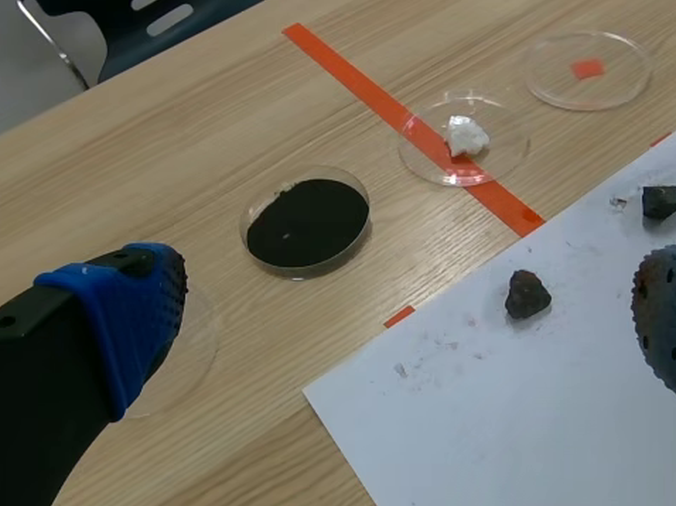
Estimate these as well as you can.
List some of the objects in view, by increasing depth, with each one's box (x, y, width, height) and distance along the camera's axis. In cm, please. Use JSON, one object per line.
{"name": "dark rock", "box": [505, 270, 47, 49], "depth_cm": 30.2}
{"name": "clear petri dish", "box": [126, 283, 92, 135], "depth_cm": 33.3}
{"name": "petri dish with black powder", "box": [240, 167, 131, 111], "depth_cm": 37.5}
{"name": "white rock", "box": [445, 116, 44, 41], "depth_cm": 38.3}
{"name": "clear petri dish", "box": [397, 90, 133, 97], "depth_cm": 40.3}
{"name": "clear petri dish", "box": [525, 31, 127, 81], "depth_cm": 42.0}

